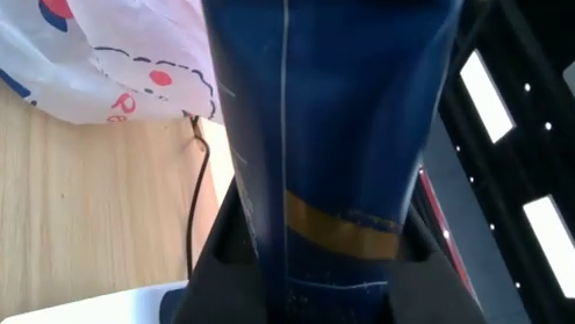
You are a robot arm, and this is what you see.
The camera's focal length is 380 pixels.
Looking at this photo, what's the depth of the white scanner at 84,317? 13.2 cm.
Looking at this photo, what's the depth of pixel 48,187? 18.8 cm.
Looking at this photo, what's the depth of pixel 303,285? 6.7 cm.
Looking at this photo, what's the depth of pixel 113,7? 16.1 cm.
